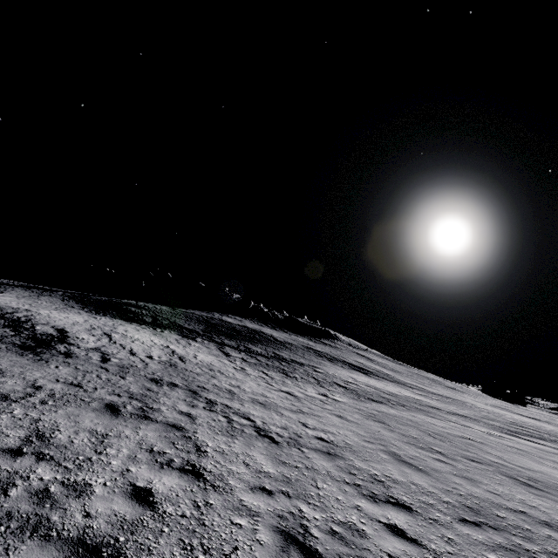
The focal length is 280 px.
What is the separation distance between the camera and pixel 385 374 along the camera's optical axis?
44.6 meters

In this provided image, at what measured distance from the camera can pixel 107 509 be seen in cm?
367

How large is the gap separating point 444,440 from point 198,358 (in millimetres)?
15088

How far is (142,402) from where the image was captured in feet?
27.3

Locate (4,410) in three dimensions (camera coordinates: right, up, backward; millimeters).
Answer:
(-5766, -2759, -5867)

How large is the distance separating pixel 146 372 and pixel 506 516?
12.7m

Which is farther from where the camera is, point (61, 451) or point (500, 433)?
point (500, 433)

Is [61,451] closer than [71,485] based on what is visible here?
No

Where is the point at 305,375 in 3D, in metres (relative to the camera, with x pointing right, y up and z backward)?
(2.25, -8.15, -23.61)

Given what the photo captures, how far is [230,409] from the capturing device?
31.6 feet

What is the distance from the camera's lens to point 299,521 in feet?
14.1

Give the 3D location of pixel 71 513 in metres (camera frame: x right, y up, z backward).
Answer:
(-2.58, -2.91, -3.46)

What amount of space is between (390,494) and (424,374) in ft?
249

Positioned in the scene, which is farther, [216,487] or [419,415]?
[419,415]

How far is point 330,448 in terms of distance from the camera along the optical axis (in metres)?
7.91

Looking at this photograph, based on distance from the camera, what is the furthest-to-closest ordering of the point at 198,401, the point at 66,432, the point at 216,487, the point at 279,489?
1. the point at 198,401
2. the point at 66,432
3. the point at 279,489
4. the point at 216,487

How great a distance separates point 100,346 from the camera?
16.4 metres

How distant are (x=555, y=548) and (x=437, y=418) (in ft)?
49.3

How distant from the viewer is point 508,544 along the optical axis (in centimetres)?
495

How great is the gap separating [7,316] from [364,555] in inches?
934

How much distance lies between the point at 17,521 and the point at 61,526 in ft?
1.54

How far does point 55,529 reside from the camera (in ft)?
10.4

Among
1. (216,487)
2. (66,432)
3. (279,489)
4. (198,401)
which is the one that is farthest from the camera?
(198,401)
